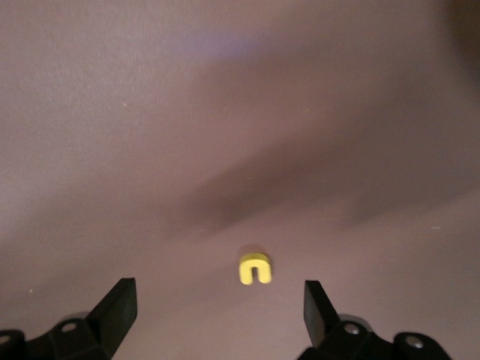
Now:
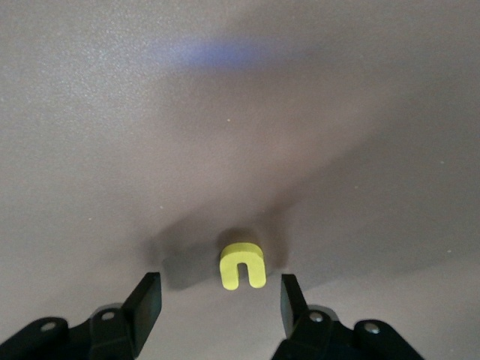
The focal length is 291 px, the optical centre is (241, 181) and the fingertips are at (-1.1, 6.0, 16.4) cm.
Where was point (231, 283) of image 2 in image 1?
[247, 280]
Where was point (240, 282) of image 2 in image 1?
[253, 279]
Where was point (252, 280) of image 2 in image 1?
[262, 278]
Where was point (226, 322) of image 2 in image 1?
[241, 306]
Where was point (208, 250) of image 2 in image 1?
[225, 258]
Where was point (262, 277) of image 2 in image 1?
[269, 276]
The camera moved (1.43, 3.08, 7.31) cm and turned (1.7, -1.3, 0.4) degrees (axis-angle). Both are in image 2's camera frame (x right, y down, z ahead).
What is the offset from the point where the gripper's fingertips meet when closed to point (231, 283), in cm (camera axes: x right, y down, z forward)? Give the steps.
Same point in image 1: (247, 280)
Lens distortion: small
Corrected for the turn = (247, 280) rotated by (-1.7, 1.3, -0.4) degrees = (254, 290)
Shift in x = 254 − 231 = 23 px
Pixels from centre = 254 − 241 = 13 px
Depth = (focal length × move right − pixels from centre × move ahead) ÷ shift = (291 × 1.43 − 13 × 7.31) ÷ 23 = (416.13 − 95.03) ÷ 23 = 321.1 ÷ 23 = 14.0 cm
Right of the camera = (x − centre x) × depth ÷ focal length = (231 − 241) × 14.0 ÷ 291 = -0.5 cm
Down from the camera = (y − centre y) × depth ÷ focal length = (283 − 181) × 14.0 ÷ 291 = 4.9 cm
From the fingertips = (right, down, depth) − fingertips = (-0.5, 4.9, 14.0) − (-1.1, 6.0, 16.4) = (0.6, -1.1, -2.4) cm
Between the fingers? maybe
